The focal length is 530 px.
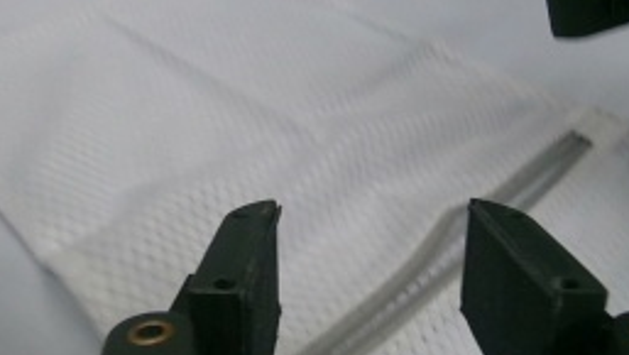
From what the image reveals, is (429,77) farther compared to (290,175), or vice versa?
(429,77)

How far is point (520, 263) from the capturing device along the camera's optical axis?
79 mm

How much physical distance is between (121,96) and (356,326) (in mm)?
192

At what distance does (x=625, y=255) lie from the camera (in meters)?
0.232

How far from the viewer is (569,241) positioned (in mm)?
238

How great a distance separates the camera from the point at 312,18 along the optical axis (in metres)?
0.388

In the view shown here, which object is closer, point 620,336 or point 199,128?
point 620,336

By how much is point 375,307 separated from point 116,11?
0.957 ft

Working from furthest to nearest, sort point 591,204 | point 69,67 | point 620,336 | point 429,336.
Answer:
point 69,67
point 591,204
point 429,336
point 620,336

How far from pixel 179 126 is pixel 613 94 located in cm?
26.3

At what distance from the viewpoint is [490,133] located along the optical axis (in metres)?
0.298

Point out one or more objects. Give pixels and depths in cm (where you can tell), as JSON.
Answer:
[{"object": "mesh", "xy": [368, 275]}, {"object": "zipper", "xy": [436, 275], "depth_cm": 22.1}]

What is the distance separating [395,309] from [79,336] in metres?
0.120

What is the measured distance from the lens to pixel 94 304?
0.654ft

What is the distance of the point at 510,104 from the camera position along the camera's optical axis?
319 mm

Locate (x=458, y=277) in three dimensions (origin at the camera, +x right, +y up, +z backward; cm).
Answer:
(6.1, -4.2, -22.1)

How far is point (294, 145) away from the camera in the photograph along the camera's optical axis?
0.916ft

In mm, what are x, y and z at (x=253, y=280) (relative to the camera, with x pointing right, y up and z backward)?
(-9, -15, -77)
